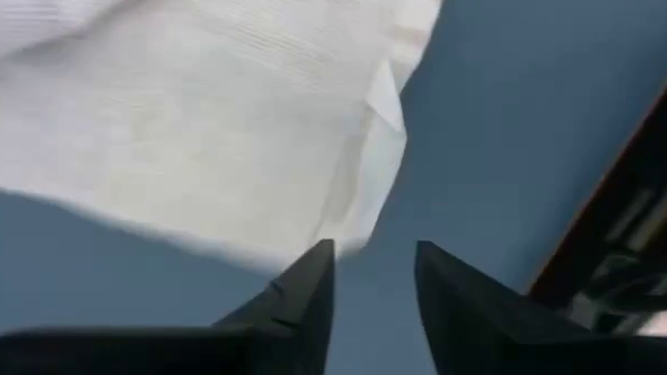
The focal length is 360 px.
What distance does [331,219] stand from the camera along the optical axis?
183mm

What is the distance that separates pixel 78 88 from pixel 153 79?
2.9 cm

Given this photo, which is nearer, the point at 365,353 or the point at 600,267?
the point at 600,267

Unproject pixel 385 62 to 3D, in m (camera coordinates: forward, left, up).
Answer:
(0.149, -0.022, 0.052)

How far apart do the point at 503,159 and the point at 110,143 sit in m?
0.181

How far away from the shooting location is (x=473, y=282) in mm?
76

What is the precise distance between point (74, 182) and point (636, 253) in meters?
0.265

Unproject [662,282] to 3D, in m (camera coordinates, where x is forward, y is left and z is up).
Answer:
(0.168, -0.158, -0.046)

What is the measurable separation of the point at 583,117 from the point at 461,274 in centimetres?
13.8

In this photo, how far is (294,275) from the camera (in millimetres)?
78

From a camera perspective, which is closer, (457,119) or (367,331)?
(457,119)

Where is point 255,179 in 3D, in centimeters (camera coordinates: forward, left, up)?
(17.0, 3.6, 0.4)

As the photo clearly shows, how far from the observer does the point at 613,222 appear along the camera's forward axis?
0.174 m

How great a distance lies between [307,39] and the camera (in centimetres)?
14.2

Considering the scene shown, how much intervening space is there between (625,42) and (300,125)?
0.478 feet

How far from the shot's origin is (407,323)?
0.233m

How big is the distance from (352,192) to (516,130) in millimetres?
84

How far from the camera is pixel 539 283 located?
0.200m

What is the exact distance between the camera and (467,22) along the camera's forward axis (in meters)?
0.144

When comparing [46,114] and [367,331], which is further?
[367,331]

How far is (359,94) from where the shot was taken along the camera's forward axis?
155mm
